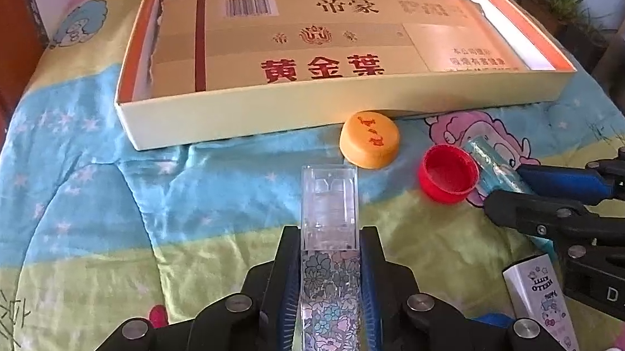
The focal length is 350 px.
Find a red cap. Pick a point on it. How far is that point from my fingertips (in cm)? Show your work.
Where the fingertips would meet: pixel (331, 237), depth ≈ 13.1 cm
Red cap: pixel (448, 173), depth ≈ 16.0 cm
Forward = object depth - fingertip depth = 16.0 - 13.1 = 2.9 cm
Right of the fingertips ≈ 5.6 cm
Down from the fingertips ≈ -2.2 cm
Total distance = √(forward² + right² + down²) = √(2.9² + 5.6² + (-2.2)²) = 6.7 cm
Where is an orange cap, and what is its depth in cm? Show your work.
Position in the image: (368, 138)
Opposite edges: (339, 140), (400, 140)
Apparent span = 400 - 339 = 61 px
Real span ≈ 3.0 cm
Distance = focal length × real span / apparent span = 350 × 3.0 / 61 = 17.2 cm
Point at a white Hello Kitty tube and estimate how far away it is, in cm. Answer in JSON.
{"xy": [543, 301], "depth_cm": 12.2}
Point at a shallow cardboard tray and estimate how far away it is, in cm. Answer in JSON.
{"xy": [339, 110], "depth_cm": 17.3}
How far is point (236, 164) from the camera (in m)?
0.157
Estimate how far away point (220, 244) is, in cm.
13.4
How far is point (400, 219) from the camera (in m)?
0.153
